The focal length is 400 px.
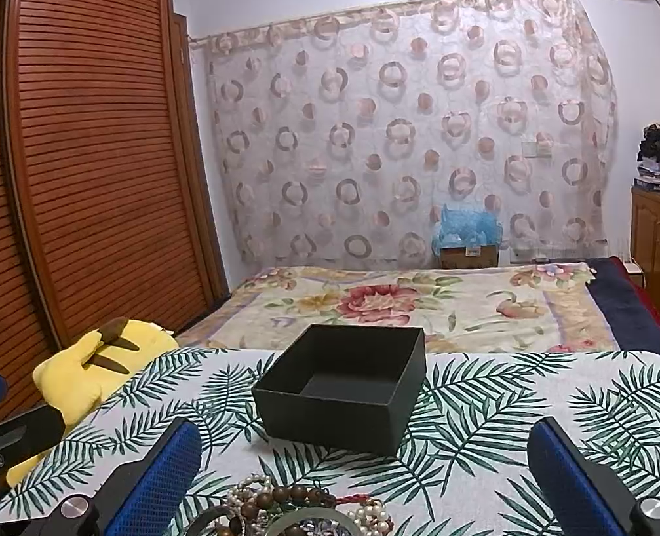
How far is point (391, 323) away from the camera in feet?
3.91

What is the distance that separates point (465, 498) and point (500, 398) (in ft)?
0.42

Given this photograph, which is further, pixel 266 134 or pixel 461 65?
pixel 266 134

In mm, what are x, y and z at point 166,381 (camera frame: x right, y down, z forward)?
(-219, 145, 490)

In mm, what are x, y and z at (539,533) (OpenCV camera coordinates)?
(137, 174, 197)

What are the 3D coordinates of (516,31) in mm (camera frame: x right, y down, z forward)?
(948, -1305, 1726)

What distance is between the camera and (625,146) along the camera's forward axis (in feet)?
5.65

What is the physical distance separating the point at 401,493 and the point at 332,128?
84.30 inches

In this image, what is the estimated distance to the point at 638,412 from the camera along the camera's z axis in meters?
0.27

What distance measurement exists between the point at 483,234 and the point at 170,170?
1552mm

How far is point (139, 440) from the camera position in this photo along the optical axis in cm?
37.3

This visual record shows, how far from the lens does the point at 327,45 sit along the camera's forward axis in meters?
2.04

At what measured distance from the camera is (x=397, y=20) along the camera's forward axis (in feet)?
6.23

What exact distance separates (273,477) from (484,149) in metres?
2.08

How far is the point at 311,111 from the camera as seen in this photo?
2.18m

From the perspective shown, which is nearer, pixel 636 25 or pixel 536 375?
pixel 536 375

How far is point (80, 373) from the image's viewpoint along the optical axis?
649mm

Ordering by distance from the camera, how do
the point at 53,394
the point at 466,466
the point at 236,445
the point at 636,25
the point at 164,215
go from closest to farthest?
the point at 466,466
the point at 236,445
the point at 53,394
the point at 164,215
the point at 636,25

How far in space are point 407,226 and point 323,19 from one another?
1.31m

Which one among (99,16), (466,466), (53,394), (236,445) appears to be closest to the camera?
(466,466)

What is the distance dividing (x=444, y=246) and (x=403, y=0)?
1.41m

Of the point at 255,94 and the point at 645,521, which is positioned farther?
the point at 255,94

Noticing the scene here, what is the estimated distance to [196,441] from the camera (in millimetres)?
107
